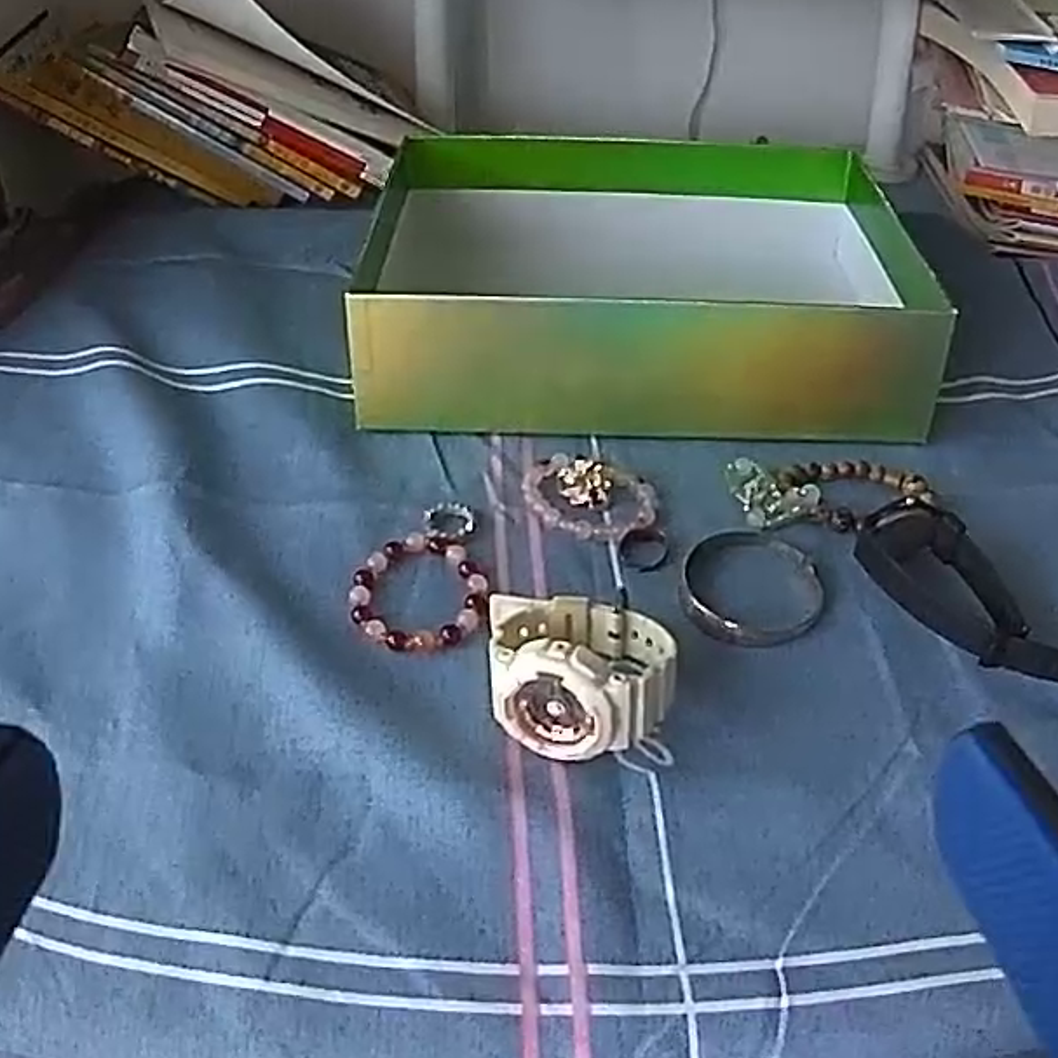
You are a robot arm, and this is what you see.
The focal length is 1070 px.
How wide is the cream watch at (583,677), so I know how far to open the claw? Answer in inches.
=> It measures about 2.3 in.
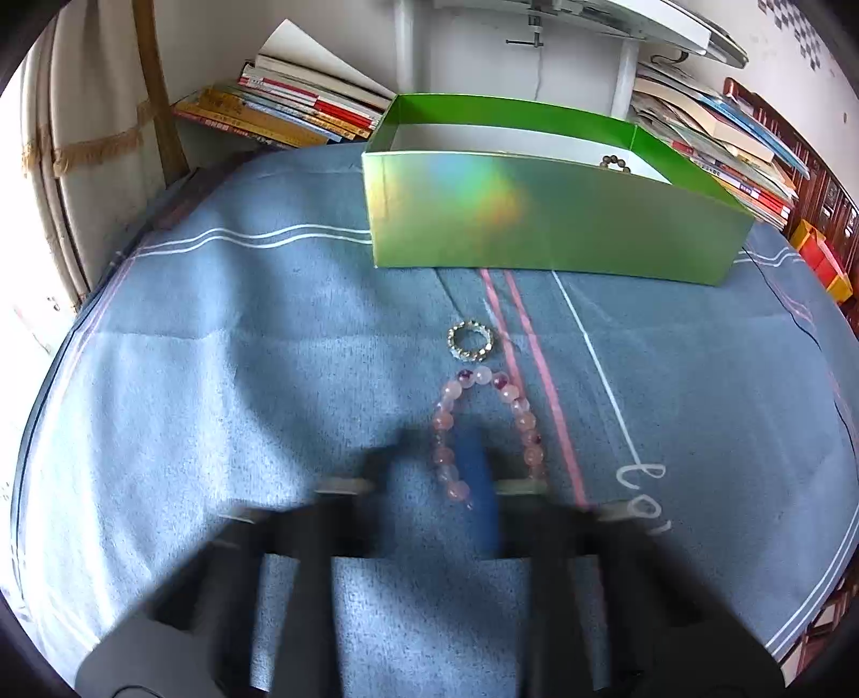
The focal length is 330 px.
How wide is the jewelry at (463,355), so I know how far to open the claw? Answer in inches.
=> It measures about 0.9 in.
